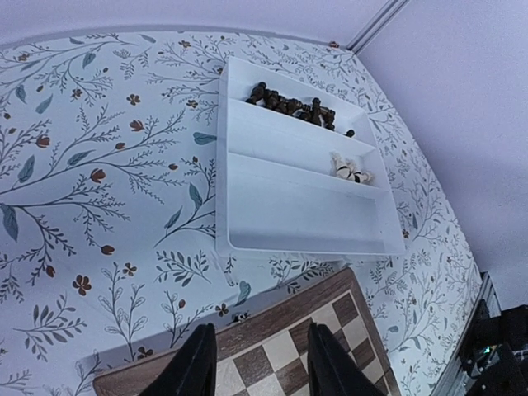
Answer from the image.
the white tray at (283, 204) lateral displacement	Right by 2.5 centimeters.
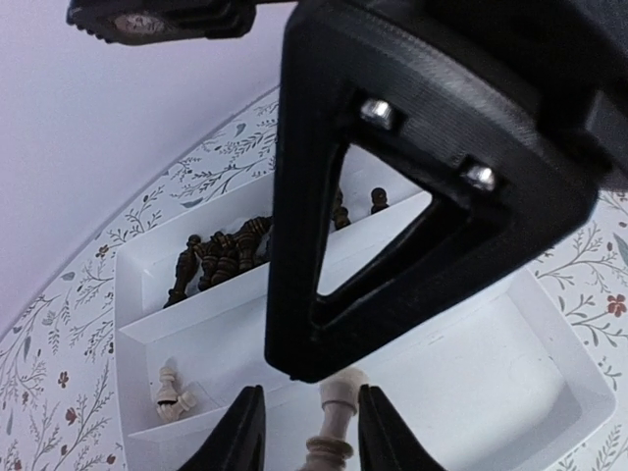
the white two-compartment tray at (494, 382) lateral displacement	Right by 10.6 centimeters.
